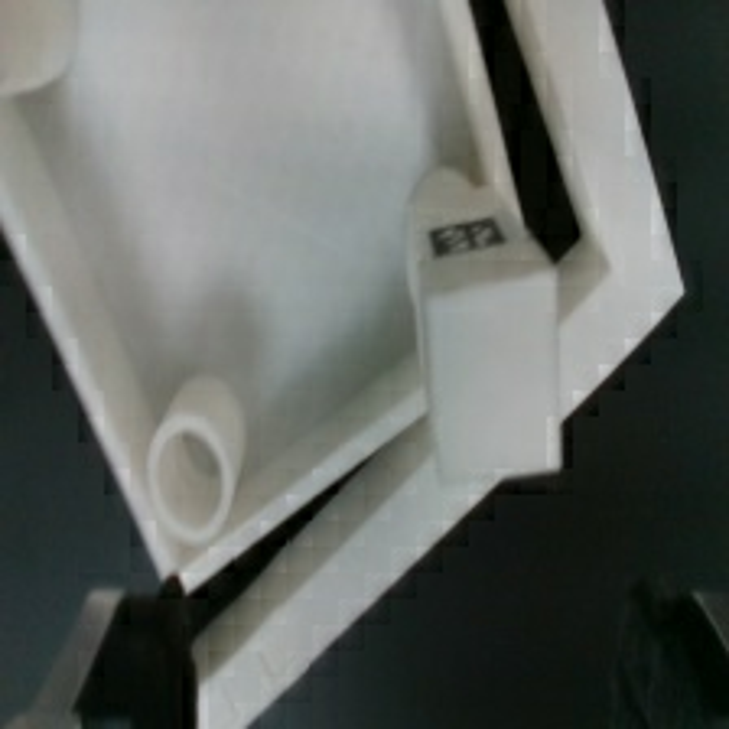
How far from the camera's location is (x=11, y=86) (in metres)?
0.19

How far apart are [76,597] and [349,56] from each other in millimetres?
195

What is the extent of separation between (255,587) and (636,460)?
6.95 inches

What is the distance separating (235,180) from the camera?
0.684ft

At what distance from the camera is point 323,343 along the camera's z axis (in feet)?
0.73

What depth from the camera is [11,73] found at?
188 mm

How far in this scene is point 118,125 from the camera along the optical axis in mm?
204

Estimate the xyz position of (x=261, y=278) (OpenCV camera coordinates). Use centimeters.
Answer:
(-4.5, -1.9, 21.7)

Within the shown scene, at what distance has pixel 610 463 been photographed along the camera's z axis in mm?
234

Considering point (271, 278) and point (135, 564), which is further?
point (135, 564)

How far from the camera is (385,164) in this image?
0.679 ft

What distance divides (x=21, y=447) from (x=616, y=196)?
25.7 cm

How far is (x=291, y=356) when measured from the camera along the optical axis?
224 mm

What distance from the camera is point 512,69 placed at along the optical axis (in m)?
0.20

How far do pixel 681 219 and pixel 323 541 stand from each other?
0.17 meters

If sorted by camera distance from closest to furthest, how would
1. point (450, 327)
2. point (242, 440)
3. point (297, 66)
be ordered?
point (450, 327) → point (297, 66) → point (242, 440)

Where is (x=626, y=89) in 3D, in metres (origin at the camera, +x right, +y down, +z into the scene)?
(0.087, -0.052, 0.176)

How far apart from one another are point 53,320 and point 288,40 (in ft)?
0.35

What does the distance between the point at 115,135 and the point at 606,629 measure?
0.26 metres

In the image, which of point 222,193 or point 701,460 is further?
point 701,460

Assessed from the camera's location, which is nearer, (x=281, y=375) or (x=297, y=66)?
(x=297, y=66)

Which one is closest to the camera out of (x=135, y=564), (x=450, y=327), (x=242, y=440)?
(x=450, y=327)

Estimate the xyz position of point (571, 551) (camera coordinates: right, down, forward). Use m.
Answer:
(0.095, 0.051, 0.244)
